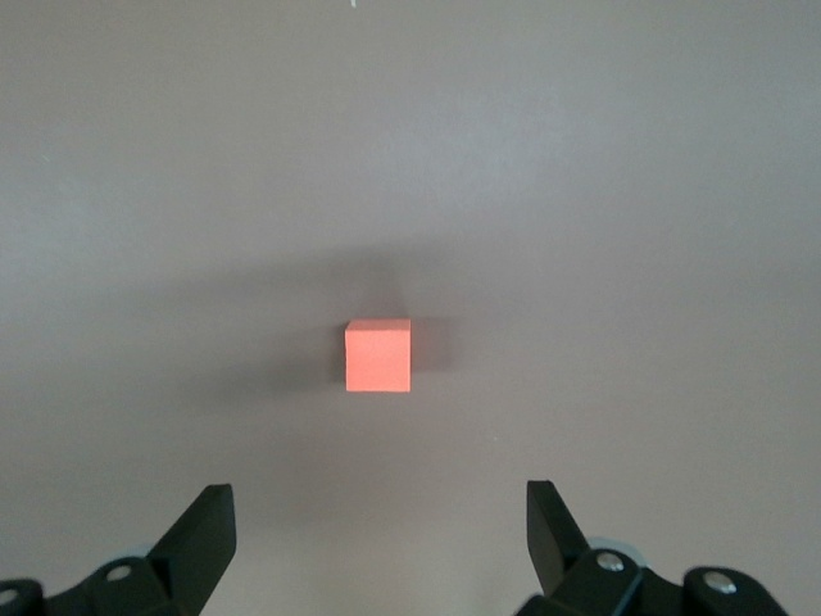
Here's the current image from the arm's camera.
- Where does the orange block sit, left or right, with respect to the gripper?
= left
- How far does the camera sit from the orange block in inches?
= 18.6
